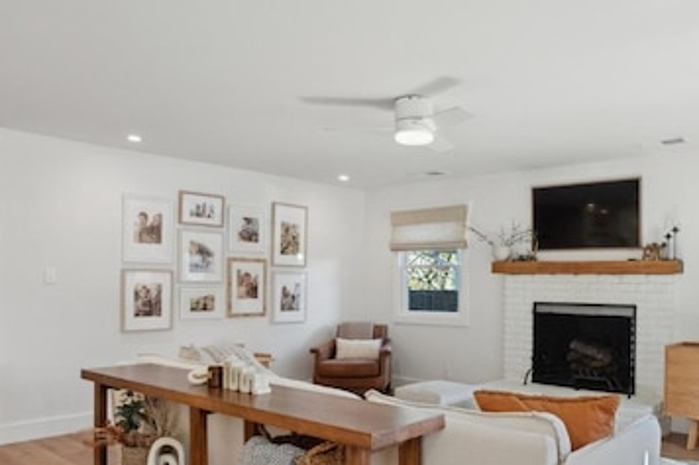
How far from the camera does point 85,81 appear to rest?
12.8 ft

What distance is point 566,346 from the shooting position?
5.44 m

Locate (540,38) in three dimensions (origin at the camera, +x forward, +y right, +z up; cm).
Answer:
(286, 90, 90)

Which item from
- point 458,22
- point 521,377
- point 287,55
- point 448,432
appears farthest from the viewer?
point 521,377

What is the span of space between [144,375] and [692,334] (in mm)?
4057

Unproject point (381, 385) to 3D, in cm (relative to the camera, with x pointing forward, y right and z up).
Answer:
(610, 34, -155)

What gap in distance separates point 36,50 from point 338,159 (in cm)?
279

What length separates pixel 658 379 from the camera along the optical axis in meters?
4.75

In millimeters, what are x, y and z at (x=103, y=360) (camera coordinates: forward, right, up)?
(5473, -2010, -1089)

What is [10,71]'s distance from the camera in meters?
3.81

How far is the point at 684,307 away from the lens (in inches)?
184

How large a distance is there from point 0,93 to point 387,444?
3509 millimetres

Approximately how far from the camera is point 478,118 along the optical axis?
4.22 m

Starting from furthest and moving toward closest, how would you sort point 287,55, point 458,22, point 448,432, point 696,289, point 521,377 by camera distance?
point 521,377, point 696,289, point 287,55, point 458,22, point 448,432

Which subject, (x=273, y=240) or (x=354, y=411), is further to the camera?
(x=273, y=240)

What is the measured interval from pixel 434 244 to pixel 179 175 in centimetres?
259

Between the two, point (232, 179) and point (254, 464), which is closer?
point (254, 464)

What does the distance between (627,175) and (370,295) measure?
3365 mm

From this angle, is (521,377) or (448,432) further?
(521,377)

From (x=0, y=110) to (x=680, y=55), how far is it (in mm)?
4283

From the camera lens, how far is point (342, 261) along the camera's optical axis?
7.34 m

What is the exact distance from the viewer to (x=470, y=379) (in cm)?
624

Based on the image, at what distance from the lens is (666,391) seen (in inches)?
167
